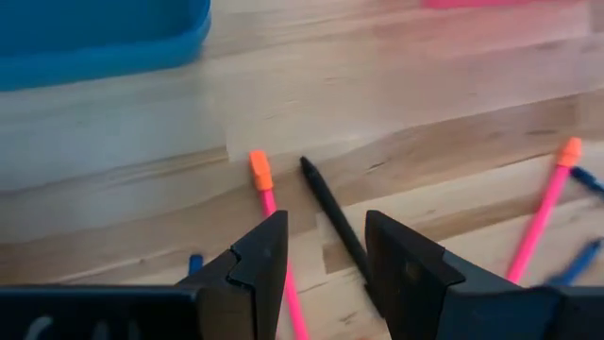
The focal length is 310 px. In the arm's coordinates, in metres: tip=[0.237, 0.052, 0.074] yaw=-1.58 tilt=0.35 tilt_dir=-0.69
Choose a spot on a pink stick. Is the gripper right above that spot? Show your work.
Pink stick: at (267, 197)
Where the gripper would land: (288, 191)
Error right in the image ≈ -0.014 m
Error up in the image ≈ -0.004 m
Image right, in the arm's axes = (cos(yaw), sin(yaw)) = (cos(-1.58), sin(-1.58)) = (-0.009, -1.000)
Image up, in the arm's axes = (-sin(yaw), cos(yaw)) = (1.000, -0.009)
Move = error right * image right + error up * image up = -0.014 * (-0.009, -1.000) + (-0.004) * (1.000, -0.009) = (-0.004, 0.014) m
Goal = tip + move = (0.237, 0.052) + (-0.004, 0.014) = (0.233, 0.066) m
Distance to move = sqrt((-0.004)^2 + 0.014^2) = 0.015 m
Lined up (within 0.02 m)? 0.015 < 0.02, so yes
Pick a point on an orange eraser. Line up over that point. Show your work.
Orange eraser: at (259, 160)
Where the gripper would land: (288, 191)
Error right in the image ≈ -0.019 m
Error up in the image ≈ 0.021 m
Image right, in the arm's axes = (cos(yaw), sin(yaw)) = (cos(-1.58), sin(-1.58)) = (-0.009, -1.000)
Image up, in the arm's axes = (-sin(yaw), cos(yaw)) = (1.000, -0.009)
Move = error right * image right + error up * image up = -0.019 * (-0.009, -1.000) + 0.021 * (1.000, -0.009) = (0.021, 0.019) m
Goal = tip + move = (0.237, 0.052) + (0.021, 0.019) = (0.258, 0.071) m
Distance to move = sqrt(0.021^2 + 0.019^2) = 0.028 m
Lined up before the move (within 0.02 m)? 0.028 >= 0.02, so no
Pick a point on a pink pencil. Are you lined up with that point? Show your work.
Pink pencil: at (569, 156)
Where the gripper would land: (288, 191)
Error right in the image ≈ 0.229 m
Error up in the image ≈ 0.020 m
Image right, in the arm's axes = (cos(yaw), sin(yaw)) = (cos(-1.58), sin(-1.58)) = (-0.009, -1.000)
Image up, in the arm's axes = (-sin(yaw), cos(yaw)) = (1.000, -0.009)
Move = error right * image right + error up * image up = 0.229 * (-0.009, -1.000) + 0.020 * (1.000, -0.009) = (0.018, -0.229) m
Goal = tip + move = (0.237, 0.052) + (0.018, -0.229) = (0.255, -0.177) m
Distance to move = sqrt(0.018^2 + (-0.229)^2) = 0.230 m
Lined up (within 0.02 m)? 0.230 >= 0.02, so no
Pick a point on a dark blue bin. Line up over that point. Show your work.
Dark blue bin: at (72, 41)
Where the gripper would land: (288, 191)
Error right in the image ≈ -0.119 m
Error up in the image ≈ 0.086 m
Image right, in the arm's axes = (cos(yaw), sin(yaw)) = (cos(-1.58), sin(-1.58)) = (-0.009, -1.000)
Image up, in the arm's axes = (-sin(yaw), cos(yaw)) = (1.000, -0.009)
Move = error right * image right + error up * image up = -0.119 * (-0.009, -1.000) + 0.086 * (1.000, -0.009) = (0.087, 0.118) m
Goal = tip + move = (0.237, 0.052) + (0.087, 0.118) = (0.324, 0.170) m
Distance to move = sqrt(0.087^2 + 0.118^2) = 0.147 m
Lined up before the move (within 0.02 m)? 0.147 >= 0.02, so no
